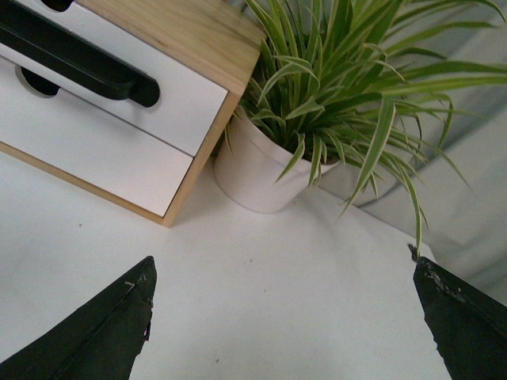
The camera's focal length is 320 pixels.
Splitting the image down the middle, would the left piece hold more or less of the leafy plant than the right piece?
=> less
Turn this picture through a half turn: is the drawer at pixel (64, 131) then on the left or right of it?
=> right
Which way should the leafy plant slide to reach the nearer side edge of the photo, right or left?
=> right
